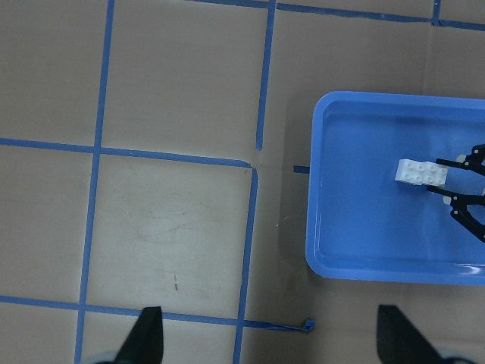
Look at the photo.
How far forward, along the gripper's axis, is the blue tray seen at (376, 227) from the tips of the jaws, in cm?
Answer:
36.1 centimetres or so.
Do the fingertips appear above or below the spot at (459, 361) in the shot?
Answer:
The fingertips appear above the spot at (459, 361) in the shot.
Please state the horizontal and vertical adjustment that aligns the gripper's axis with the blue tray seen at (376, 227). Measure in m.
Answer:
The gripper should go 0.185 metres to the right and 0.048 metres down.
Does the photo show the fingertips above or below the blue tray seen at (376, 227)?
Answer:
The fingertips appear below the blue tray seen at (376, 227) in the photo.
